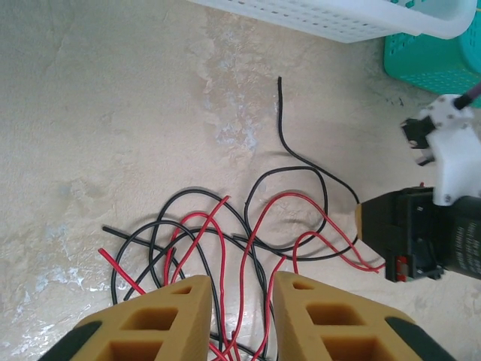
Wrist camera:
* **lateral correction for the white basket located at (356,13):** right
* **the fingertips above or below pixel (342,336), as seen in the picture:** above
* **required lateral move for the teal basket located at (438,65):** right
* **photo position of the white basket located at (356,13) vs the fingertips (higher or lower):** higher
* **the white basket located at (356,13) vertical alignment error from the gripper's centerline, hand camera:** 8.6 centimetres up
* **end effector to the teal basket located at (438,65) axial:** 22.9 centimetres
